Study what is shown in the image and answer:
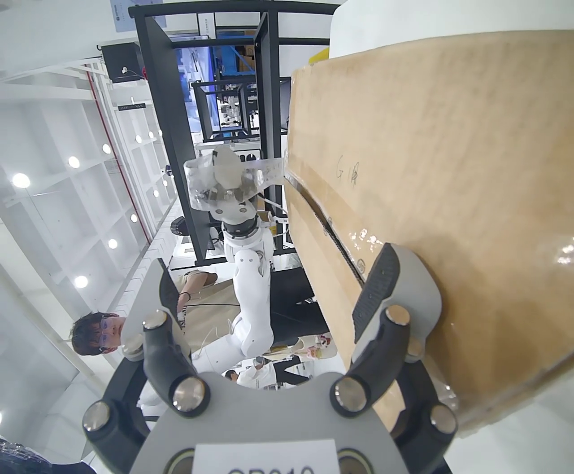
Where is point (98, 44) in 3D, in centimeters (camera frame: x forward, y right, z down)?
(258.1, -238.3, -243.6)

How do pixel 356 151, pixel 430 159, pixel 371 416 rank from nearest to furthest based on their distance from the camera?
pixel 371 416
pixel 430 159
pixel 356 151

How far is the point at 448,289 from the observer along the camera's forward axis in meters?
0.076

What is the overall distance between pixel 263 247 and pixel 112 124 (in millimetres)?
5591

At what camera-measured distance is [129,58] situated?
2.774m

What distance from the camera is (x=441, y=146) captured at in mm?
73

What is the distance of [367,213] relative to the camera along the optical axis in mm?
125

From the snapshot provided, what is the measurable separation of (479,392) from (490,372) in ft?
0.033

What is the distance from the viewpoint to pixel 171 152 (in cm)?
65.3

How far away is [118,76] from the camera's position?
2.876 m

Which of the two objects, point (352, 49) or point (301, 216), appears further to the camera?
point (352, 49)

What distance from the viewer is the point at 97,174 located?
4253 millimetres

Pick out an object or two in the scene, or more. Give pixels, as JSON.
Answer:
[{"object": "clear tape", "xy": [233, 173]}]

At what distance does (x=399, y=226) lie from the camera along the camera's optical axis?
9.9 cm

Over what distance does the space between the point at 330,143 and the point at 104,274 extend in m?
5.568

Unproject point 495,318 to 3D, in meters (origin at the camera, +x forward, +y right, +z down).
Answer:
(0.060, 0.065, 0.027)

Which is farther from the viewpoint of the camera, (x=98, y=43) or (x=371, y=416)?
(x=98, y=43)

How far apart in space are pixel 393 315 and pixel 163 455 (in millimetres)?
72
